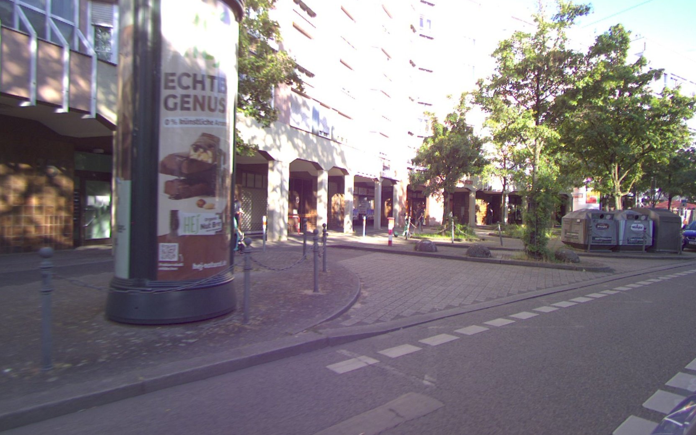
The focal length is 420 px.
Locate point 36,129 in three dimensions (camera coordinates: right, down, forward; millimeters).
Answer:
(-8276, -2237, 10915)

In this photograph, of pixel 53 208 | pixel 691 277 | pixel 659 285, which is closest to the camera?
pixel 659 285

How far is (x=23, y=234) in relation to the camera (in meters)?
10.7

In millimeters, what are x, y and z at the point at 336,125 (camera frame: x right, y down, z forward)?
(-589, -4589, 21458)

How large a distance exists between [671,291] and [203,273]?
9.06m

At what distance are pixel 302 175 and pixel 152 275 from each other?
18.5 metres

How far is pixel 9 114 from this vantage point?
10.3 metres

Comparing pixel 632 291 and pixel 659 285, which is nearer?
pixel 632 291

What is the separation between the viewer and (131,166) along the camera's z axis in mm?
4945

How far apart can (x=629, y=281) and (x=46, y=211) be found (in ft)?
49.3

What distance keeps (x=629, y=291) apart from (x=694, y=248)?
1522 centimetres

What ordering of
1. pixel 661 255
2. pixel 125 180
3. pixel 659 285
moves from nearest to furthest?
pixel 125 180 < pixel 659 285 < pixel 661 255

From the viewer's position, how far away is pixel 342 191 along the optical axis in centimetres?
2778

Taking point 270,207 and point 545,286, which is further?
point 270,207

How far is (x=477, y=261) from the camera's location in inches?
482

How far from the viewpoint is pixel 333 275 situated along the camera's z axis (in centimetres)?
848

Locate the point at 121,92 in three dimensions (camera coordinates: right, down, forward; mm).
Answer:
(-2790, -1487, 5069)

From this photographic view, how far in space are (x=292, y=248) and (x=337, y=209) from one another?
13351mm

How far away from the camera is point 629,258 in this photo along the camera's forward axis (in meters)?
14.6

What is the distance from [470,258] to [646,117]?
10.9m

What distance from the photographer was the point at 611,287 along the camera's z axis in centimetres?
896

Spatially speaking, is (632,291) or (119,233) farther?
(632,291)

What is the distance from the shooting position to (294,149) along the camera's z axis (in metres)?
17.8
